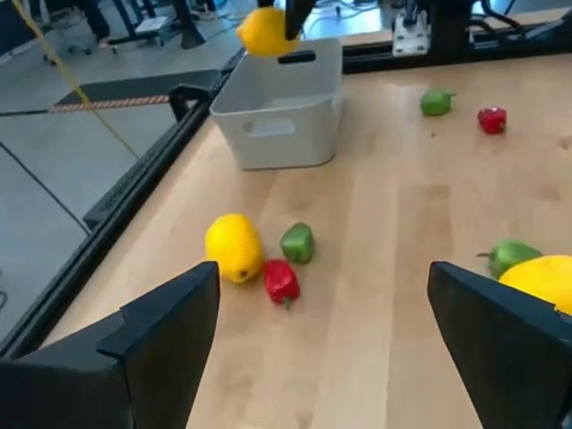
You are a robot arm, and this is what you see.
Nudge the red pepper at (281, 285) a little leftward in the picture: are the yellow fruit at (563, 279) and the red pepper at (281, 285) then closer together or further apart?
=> further apart
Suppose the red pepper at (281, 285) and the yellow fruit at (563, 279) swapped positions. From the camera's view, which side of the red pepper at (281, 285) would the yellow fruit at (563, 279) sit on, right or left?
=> left
